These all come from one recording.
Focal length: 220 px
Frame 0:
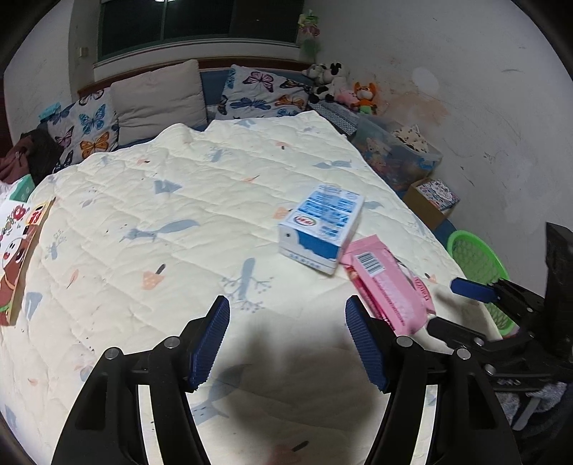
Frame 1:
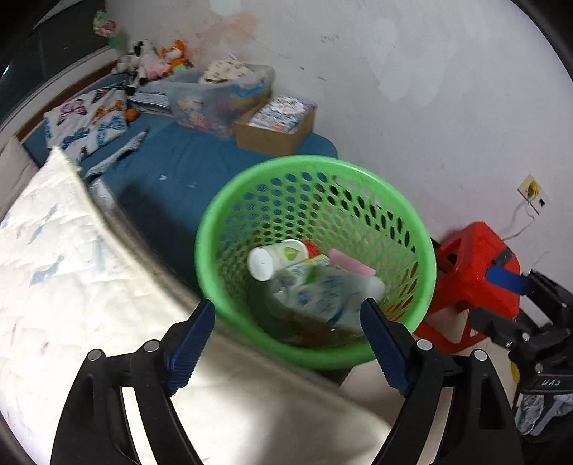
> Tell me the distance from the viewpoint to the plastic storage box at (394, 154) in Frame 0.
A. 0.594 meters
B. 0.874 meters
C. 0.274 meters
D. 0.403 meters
B. 0.874 meters
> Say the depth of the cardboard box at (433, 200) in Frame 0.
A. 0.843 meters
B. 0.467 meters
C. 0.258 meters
A. 0.843 meters
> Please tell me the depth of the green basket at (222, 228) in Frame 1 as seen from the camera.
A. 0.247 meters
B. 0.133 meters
A. 0.247 meters
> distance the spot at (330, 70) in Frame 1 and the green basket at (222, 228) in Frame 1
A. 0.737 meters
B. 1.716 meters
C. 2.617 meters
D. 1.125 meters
A. 0.737 meters
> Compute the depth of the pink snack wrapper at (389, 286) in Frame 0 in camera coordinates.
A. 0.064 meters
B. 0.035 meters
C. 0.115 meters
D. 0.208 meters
D. 0.208 meters
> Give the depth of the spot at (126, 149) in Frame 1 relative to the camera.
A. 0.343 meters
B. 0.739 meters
B. 0.739 meters
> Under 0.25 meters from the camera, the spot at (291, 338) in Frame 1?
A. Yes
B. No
B. No
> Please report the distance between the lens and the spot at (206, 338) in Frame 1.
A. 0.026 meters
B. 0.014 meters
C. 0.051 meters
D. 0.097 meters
D. 0.097 meters
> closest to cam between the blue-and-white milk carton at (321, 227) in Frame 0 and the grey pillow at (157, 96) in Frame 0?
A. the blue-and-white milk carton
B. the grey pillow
A. the blue-and-white milk carton
